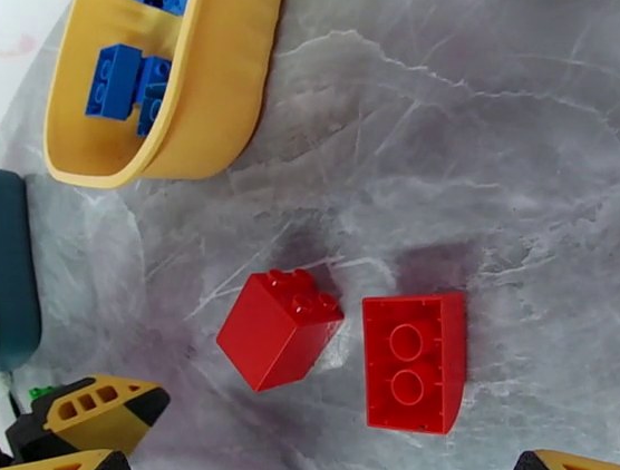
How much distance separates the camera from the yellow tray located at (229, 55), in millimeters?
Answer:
About 197 mm from the camera.
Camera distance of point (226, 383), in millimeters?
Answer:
Estimated at 242 mm.
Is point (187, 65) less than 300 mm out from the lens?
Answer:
Yes.
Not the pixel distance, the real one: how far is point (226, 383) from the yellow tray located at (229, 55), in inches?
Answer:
About 6.5 in apart.
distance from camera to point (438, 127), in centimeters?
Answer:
Maybe 17.5 cm.
